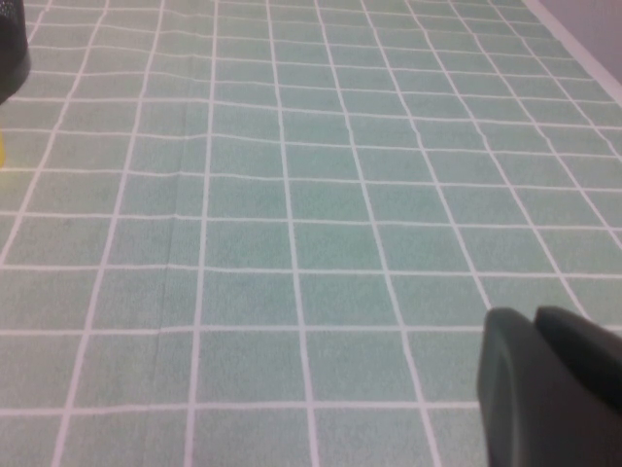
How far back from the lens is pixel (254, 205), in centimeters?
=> About 36.0 cm
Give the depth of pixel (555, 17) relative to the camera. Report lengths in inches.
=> About 25.7 in
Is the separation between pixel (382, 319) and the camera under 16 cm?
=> No
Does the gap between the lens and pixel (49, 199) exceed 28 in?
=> No
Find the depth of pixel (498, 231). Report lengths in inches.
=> About 14.2 in
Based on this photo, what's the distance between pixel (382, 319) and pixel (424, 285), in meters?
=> About 0.037 m
